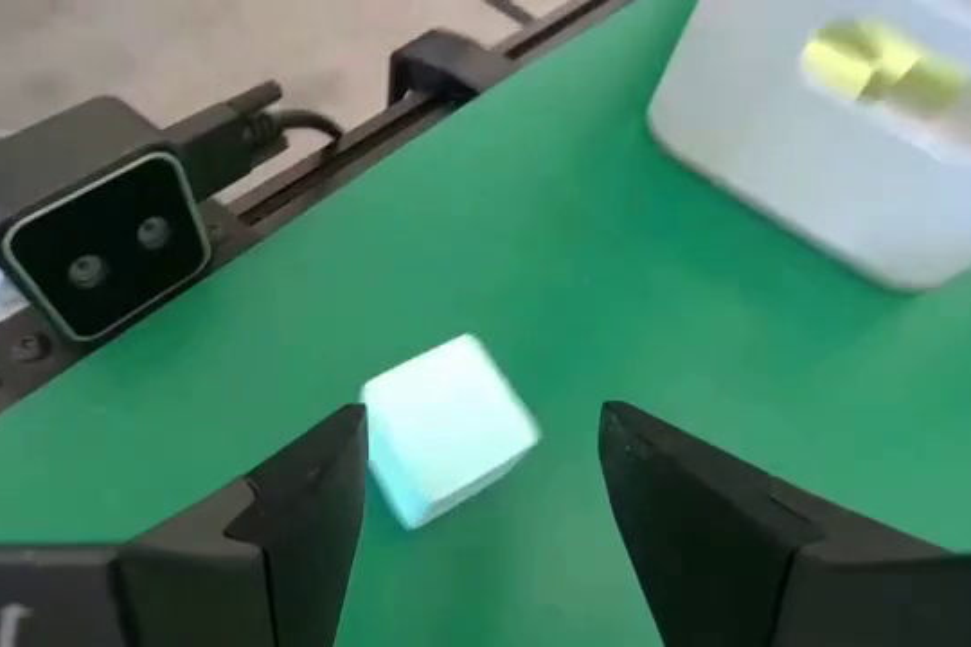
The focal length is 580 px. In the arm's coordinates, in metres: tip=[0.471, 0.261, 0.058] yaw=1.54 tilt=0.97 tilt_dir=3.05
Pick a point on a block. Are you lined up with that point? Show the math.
Block: pixel (450, 428)
Where the gripper would land if lowered straight down: (467, 462)
Gap right in the picture ≈ -0.003 m
Gap up in the picture ≈ 0.007 m
Picture right, in the arm's axes = (cos(yaw), sin(yaw)) = (cos(1.54), sin(1.54)) = (0.031, 1.000)
Picture up, in the arm's axes = (-sin(yaw), cos(yaw)) = (-1.000, 0.031)
Move = gap right × picture right + gap up × picture up = -0.003 × (0.031, 1.000) + 0.007 × (-1.000, 0.031) = (-0.007, -0.003) m
Target = tip + move = (0.471, 0.261) + (-0.007, -0.003) = (0.464, 0.258) m
Distance to move = √((-0.007)² + (-0.003)²) = 0.008 m
Lined up (within 0.02 m)? 0.008 < 0.02, so yes
